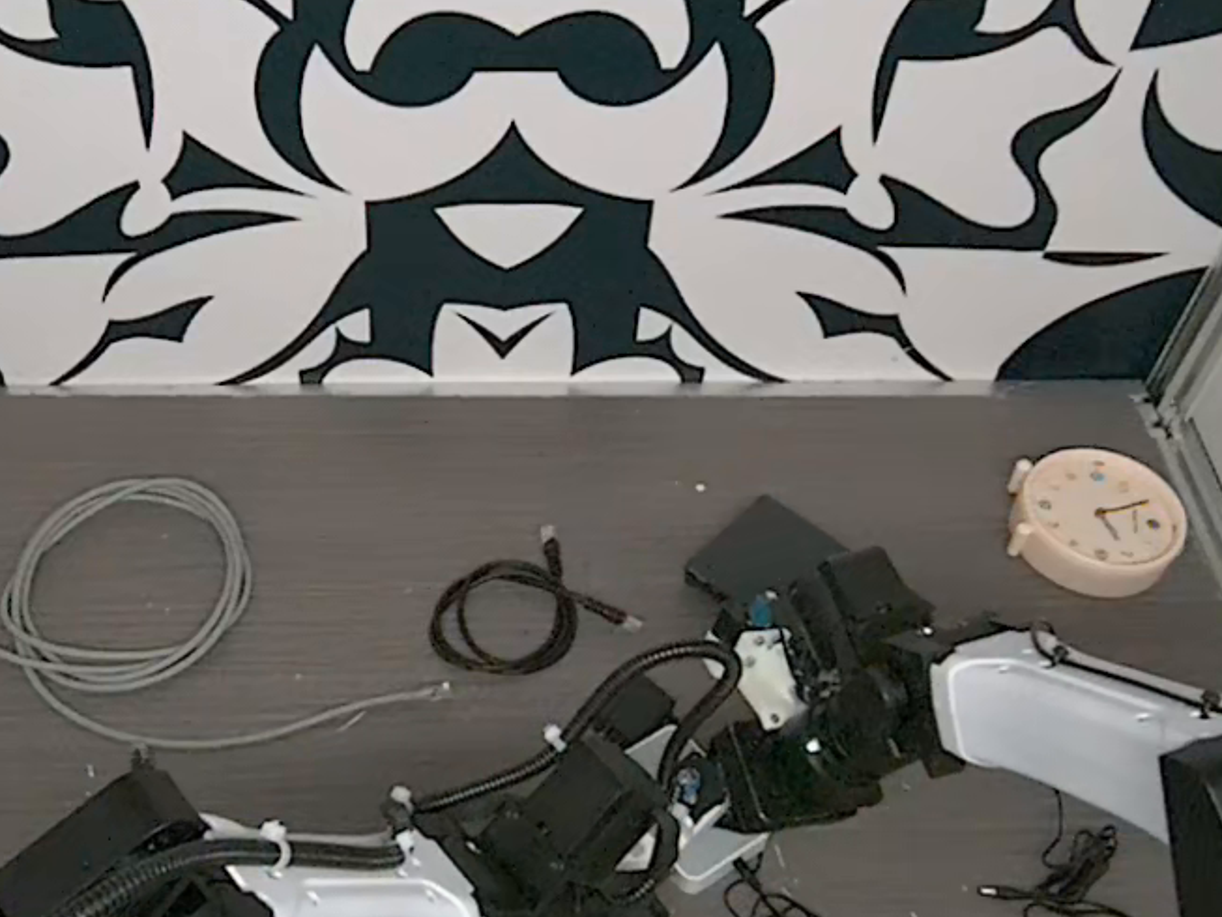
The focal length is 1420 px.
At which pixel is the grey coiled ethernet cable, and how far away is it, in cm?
(64, 670), 104.9 cm
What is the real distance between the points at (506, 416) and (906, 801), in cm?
48.0
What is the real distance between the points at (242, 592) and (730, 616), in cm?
38.0
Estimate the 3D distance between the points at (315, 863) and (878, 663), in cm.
33.6
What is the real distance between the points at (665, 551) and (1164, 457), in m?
0.478
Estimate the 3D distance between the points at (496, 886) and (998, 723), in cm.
25.5
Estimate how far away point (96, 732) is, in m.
1.020
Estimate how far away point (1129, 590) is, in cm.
110.6
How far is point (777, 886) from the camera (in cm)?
95.1
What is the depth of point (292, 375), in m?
1.280
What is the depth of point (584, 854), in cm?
73.7
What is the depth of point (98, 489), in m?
1.143
